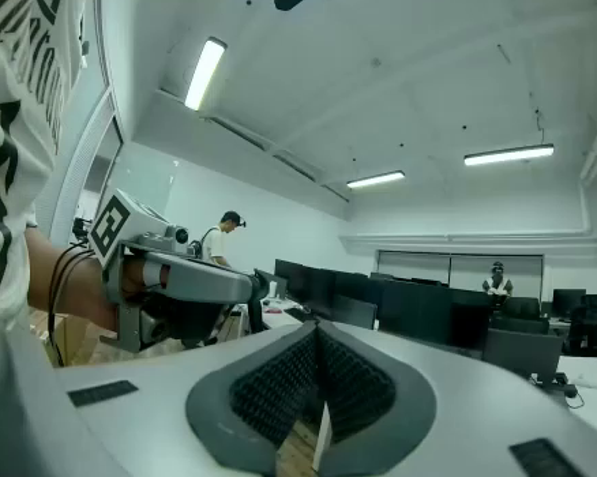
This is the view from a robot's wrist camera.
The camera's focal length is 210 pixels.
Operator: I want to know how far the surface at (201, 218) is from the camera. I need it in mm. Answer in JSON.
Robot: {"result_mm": 3496}
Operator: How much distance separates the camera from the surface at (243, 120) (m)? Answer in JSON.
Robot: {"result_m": 3.558}
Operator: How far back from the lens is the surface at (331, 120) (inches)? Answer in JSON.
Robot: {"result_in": 120.8}
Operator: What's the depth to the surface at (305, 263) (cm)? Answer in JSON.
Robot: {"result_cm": 480.1}
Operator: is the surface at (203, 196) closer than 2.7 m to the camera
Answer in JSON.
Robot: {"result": false}
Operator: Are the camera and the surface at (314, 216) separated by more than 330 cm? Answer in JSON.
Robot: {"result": true}
